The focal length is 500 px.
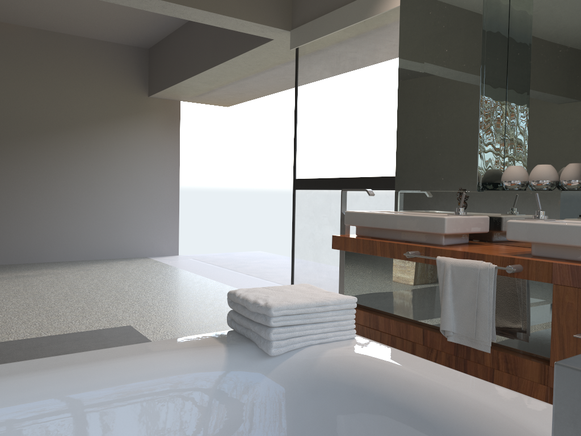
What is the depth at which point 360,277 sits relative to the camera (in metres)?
2.89

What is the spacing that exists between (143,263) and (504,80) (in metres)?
5.15

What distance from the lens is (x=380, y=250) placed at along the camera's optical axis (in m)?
2.68

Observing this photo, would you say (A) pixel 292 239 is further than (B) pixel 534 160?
Yes

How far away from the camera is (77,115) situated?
6.72 meters

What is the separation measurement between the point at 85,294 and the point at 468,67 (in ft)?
12.2

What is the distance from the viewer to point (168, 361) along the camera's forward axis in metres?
1.35

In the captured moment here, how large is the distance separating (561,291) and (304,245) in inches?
197

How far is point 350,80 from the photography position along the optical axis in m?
6.32

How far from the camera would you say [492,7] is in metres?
2.72

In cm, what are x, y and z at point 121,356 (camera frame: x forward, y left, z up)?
(134, 45, -38)

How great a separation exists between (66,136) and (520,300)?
6.18 meters

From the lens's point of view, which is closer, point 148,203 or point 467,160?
point 467,160

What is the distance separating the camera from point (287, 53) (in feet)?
16.0

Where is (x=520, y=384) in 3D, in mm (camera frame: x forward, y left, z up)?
(2030, -928, -690)

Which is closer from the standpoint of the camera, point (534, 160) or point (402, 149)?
point (534, 160)

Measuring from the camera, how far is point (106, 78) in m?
6.91

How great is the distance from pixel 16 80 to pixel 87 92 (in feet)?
2.75

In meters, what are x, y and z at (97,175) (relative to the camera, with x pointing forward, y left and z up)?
(6.90, 2.65, 0.51)

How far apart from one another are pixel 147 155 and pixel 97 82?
1.19m

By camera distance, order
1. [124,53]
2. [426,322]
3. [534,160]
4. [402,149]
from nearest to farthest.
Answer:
[426,322], [534,160], [402,149], [124,53]

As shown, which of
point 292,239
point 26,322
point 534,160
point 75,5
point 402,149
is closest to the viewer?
point 534,160

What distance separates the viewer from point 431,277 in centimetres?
247
